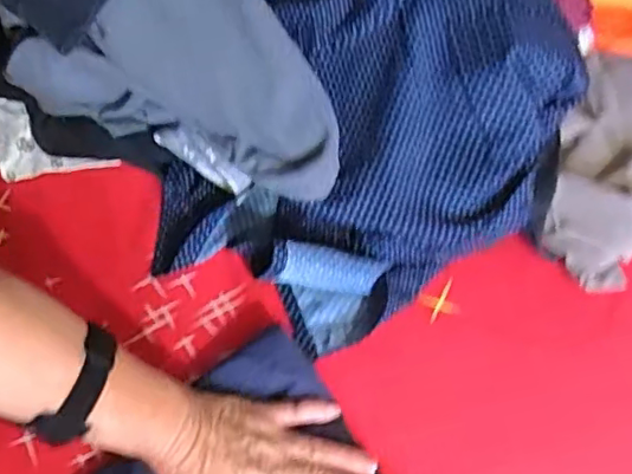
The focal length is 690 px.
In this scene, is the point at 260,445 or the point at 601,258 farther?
the point at 601,258

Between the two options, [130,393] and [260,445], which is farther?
[260,445]

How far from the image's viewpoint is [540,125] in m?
0.563

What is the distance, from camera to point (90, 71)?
534 millimetres

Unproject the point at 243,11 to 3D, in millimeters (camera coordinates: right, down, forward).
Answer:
(-58, -176, 529)

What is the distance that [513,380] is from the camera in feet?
1.874

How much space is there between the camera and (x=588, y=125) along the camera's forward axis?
651mm

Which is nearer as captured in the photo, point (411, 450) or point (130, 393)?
point (130, 393)

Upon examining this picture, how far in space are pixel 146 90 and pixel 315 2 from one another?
0.160m

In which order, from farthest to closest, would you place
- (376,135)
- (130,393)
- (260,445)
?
(376,135), (260,445), (130,393)

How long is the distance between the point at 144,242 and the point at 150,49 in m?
0.167

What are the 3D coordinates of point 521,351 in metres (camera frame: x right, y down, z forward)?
(0.165, 0.094, 0.579)

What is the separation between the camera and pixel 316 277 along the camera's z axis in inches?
21.96

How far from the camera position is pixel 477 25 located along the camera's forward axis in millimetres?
552

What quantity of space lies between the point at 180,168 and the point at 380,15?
21.4 centimetres

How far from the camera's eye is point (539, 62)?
0.551 m

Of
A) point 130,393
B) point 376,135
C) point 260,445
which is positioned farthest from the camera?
point 376,135

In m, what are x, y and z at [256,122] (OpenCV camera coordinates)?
(-0.050, -0.092, 0.543)

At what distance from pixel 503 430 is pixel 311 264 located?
0.653 ft

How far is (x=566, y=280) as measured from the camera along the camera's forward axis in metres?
0.600

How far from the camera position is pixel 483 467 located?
1.774ft

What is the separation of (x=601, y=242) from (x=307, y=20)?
1.016ft

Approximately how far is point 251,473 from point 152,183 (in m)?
0.267
